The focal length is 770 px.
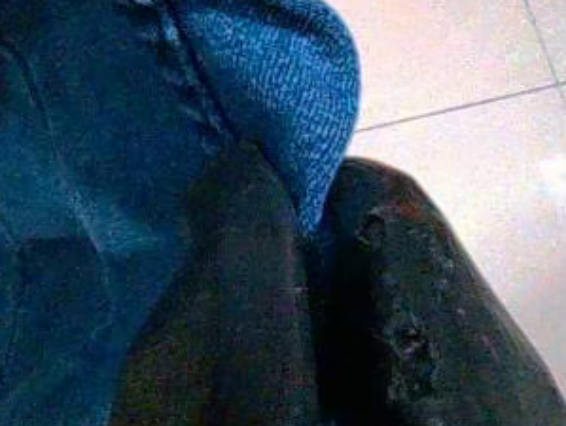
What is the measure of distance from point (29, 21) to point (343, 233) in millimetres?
71

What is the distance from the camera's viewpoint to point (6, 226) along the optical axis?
0.185 meters

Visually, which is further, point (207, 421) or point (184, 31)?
point (184, 31)

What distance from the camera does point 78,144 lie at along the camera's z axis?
134 millimetres

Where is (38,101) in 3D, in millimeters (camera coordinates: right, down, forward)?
(-45, -20, 137)

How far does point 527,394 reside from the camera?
6.5 cm

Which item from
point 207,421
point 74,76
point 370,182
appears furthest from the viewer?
point 74,76

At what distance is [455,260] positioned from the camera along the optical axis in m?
0.075

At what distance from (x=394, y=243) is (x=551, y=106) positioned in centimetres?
121.0

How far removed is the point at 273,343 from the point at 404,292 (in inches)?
0.57

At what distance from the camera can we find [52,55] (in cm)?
12.5

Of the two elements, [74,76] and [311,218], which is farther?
[74,76]

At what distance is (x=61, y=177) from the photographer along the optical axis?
147 mm

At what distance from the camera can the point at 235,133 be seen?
0.314 ft

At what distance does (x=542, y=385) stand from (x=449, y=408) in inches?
0.42

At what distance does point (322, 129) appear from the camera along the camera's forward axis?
0.296 ft

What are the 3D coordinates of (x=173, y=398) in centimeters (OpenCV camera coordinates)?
(-0.9, 1.4, 6.2)

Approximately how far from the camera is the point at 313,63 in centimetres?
8.9

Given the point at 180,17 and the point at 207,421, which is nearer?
the point at 207,421

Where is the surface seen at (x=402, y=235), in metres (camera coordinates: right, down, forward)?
(0.011, 0.002, 0.076)

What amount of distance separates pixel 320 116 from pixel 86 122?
0.181 feet

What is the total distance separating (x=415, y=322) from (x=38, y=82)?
0.092 meters

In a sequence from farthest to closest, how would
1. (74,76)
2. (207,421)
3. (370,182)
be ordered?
(74,76) > (370,182) > (207,421)
